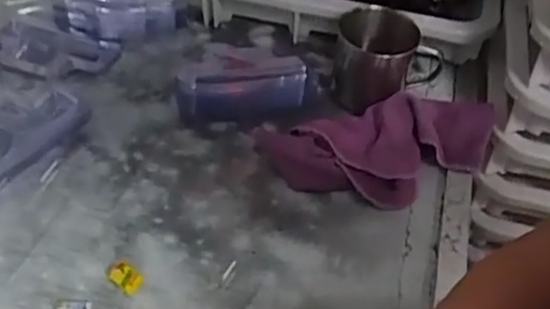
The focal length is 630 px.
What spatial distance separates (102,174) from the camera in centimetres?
58.6

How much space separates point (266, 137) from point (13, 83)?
28.5 cm

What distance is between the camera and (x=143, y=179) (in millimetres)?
582

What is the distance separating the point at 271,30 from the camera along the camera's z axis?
76.2 centimetres

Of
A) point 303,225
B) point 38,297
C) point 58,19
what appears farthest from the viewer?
point 58,19

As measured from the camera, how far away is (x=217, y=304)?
49.6 cm

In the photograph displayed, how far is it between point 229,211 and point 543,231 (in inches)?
10.50

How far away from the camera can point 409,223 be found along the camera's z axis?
1.826ft

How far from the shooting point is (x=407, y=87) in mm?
663

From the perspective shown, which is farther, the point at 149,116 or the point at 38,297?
the point at 149,116

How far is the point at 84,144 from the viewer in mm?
616

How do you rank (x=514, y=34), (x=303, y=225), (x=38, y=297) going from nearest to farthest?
1. (x=38, y=297)
2. (x=303, y=225)
3. (x=514, y=34)

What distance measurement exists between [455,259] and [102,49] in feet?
1.441

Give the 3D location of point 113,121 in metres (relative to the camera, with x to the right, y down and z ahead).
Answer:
(-0.162, -0.034, 0.637)

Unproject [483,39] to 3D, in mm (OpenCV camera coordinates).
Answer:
(220, -122, 664)

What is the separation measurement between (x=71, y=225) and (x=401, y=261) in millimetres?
284

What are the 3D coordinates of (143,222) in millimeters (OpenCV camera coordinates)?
(-114, 59, 549)

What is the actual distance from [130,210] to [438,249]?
27.2cm

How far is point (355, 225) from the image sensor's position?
0.552 metres

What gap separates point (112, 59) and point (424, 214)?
380 millimetres

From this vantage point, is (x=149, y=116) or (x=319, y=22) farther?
(x=319, y=22)

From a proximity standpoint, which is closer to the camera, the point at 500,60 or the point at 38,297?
the point at 38,297

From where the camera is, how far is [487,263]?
40.7 cm
